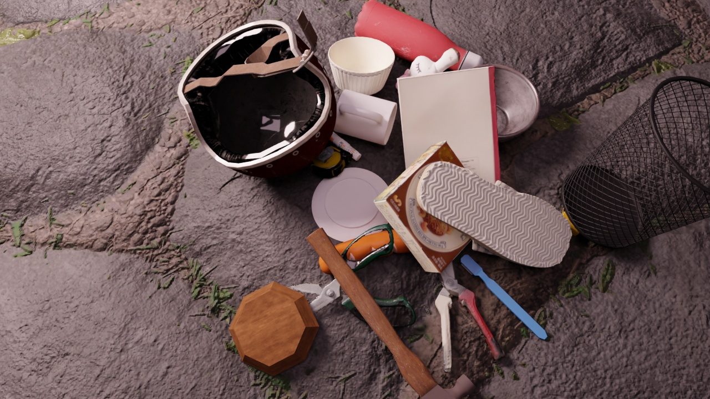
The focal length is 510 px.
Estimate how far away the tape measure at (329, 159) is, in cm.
85.3
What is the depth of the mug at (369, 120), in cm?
84.6
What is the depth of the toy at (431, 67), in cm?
89.9
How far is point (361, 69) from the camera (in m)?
0.867
